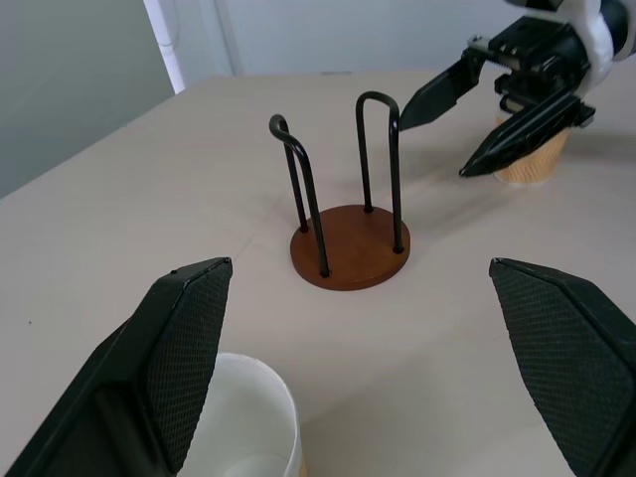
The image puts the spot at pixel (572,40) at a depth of 231 mm.
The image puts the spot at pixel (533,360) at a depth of 85 mm.
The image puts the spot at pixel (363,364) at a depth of 250 mm.
